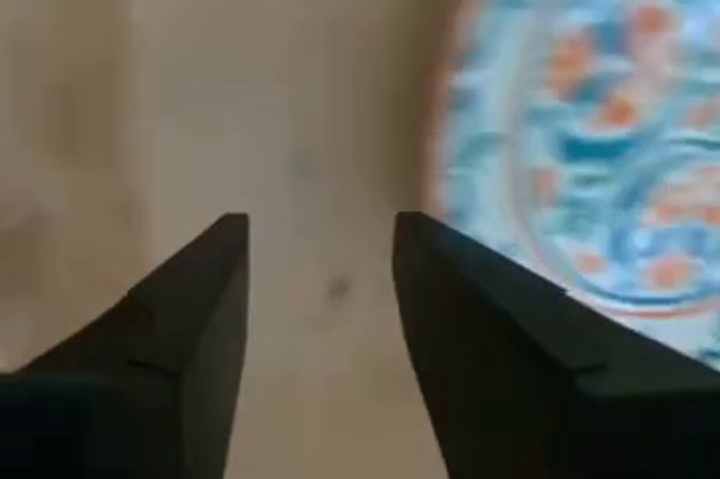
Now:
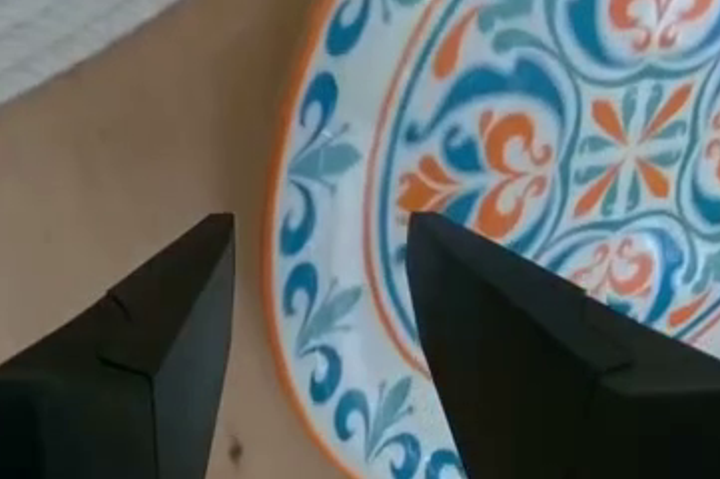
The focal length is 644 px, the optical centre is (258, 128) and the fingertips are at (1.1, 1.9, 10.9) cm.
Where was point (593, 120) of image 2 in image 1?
out of view
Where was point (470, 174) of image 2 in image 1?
[612, 55]
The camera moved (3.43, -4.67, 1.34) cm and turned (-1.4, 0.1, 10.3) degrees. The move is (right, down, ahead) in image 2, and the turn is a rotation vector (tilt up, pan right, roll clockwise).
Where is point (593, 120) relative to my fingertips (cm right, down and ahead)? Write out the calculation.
In image 1: out of view, so can't triangulate
Depth by eye ≈ 15.0 cm
Right of the camera = (x − centre x) × depth / focal length = (593 − 258) × 15.0 / 644 = 7.8 cm
Down from the camera = (y − centre y) × depth / focal length = (120 − 128) × 15.0 / 644 = -0.2 cm
Offset = (right, down, depth) − fingertips = (7.8, -0.2, 15.0) − (1.1, 1.9, 10.9) = (6.7, -2.1, 4.1) cm
Between the fingers? no
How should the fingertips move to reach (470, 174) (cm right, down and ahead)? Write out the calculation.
In image 1: (612, 55)
Lens distortion: small
With the camera's turn undone = (612, 55) rotated by (1.4, -0.1, -10.3) degrees = (592, -23)
Shift in y = -23 − 174 = -197 px
Pixels from centre = -23 − 128 = -151 px
Depth = (focal length × move down − pixels from centre × move ahead) / shift = (644 × (-4.67) − (-151) × 1.34) / (-197) = (-3007.48 − (-202.34)) / (-197) = -2805.14 / (-197) = 14.2 cm
Right of the camera = (x − centre x) × depth / focal length = (470 − 258) × 14.2 / 644 = 4.7 cm
Down from the camera = (y − centre y) × depth / focal length = (174 − 128) × 14.2 / 644 = 1.0 cm
Offset = (right, down, depth) − fingertips = (4.7, 1.0, 14.2) − (1.1, 1.9, 10.9) = (3.6, -0.9, 3.3) cm
Between the fingers? no
